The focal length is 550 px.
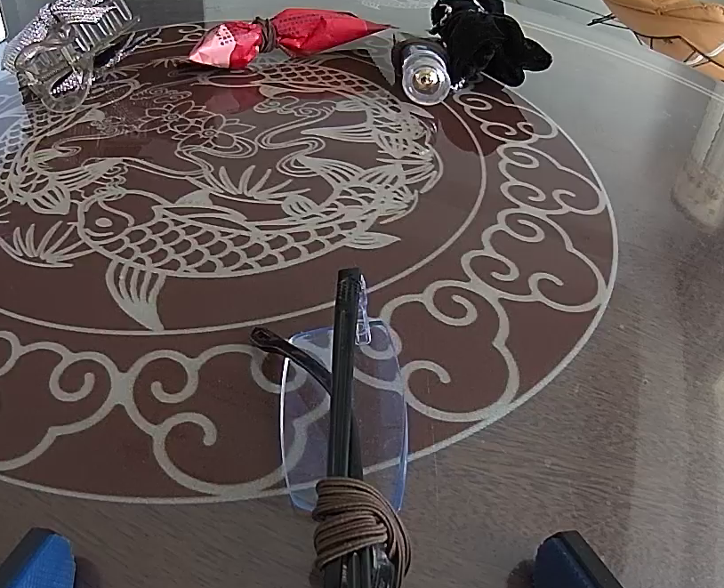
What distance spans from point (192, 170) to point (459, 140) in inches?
4.62

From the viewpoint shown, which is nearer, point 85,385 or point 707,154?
point 85,385

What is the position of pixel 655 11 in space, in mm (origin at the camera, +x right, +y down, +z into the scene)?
(933, -917, 1378)

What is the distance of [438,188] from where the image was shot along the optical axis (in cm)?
21.1

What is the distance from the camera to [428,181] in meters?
0.213

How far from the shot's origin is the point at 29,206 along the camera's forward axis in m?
0.190

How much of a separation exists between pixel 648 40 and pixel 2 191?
1880 millimetres

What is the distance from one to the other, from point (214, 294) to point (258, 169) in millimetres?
71

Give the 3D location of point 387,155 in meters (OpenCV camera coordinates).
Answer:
(0.011, -0.058, 0.226)

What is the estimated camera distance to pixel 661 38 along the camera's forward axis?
142.6 centimetres

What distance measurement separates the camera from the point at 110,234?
17.9cm

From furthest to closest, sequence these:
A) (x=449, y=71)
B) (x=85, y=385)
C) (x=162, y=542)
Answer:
1. (x=449, y=71)
2. (x=85, y=385)
3. (x=162, y=542)

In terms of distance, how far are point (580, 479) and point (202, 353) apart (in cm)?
10.7

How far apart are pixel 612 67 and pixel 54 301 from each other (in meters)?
0.401

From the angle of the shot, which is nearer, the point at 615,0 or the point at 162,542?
the point at 162,542

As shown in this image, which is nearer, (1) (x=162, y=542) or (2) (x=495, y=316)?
(1) (x=162, y=542)

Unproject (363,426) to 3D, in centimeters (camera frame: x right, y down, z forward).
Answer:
(0.1, 3.3, 13.4)

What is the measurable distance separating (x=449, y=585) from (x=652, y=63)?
0.466 m

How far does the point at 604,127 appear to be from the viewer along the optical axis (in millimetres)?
278

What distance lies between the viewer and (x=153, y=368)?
0.140 m

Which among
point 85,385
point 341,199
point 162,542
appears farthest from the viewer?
point 341,199

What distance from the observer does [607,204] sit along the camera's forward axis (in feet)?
0.722

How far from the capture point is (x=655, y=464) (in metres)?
0.133
